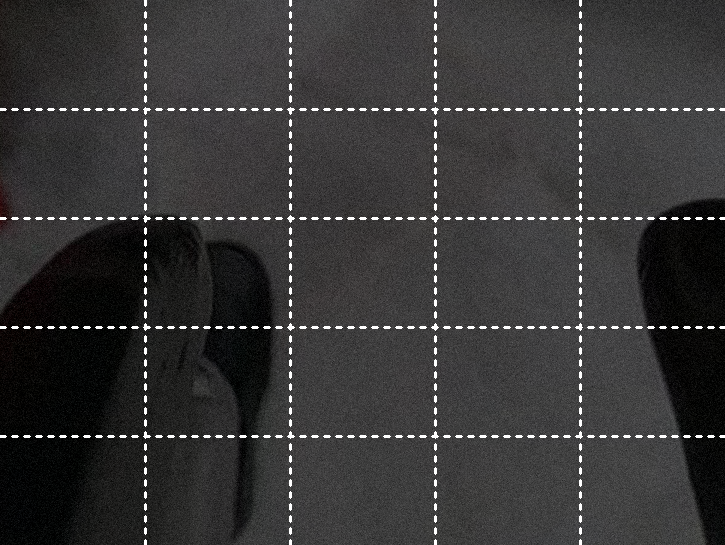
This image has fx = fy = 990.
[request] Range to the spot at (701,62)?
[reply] Maybe 62.9 cm.
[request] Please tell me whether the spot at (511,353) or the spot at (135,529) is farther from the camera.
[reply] The spot at (511,353) is farther.
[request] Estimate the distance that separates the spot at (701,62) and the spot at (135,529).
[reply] roughly 61.7 cm
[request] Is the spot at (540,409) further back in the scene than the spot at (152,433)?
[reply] yes
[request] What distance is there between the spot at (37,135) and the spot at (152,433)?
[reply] 56.5 cm or so.
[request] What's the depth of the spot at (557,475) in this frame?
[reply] Depth: 64.7 cm.
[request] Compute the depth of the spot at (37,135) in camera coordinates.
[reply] Maybe 60.9 cm.
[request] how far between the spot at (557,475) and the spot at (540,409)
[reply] That's roughly 4.3 cm.
